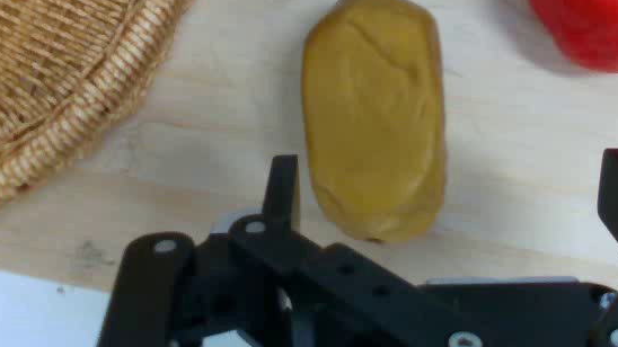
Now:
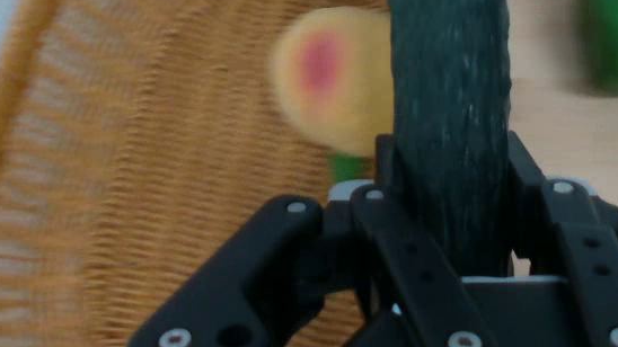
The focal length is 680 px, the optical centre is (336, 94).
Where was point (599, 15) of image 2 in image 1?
out of view
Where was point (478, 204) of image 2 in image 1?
out of view
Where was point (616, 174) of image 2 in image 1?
out of view
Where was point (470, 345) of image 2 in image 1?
on the gripper
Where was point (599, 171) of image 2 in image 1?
out of view
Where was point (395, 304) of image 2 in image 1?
on the gripper
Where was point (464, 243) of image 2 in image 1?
out of view
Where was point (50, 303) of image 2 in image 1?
out of view
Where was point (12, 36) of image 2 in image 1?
out of view
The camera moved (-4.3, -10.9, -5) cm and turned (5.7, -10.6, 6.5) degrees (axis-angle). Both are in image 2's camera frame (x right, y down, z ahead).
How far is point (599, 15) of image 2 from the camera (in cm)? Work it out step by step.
Same point in image 1: out of view, so can't triangulate
Depth ≈ 33.2 cm
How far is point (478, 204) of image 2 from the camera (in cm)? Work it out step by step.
Same point in image 1: out of view, so can't triangulate
Depth ≈ 15.8 cm
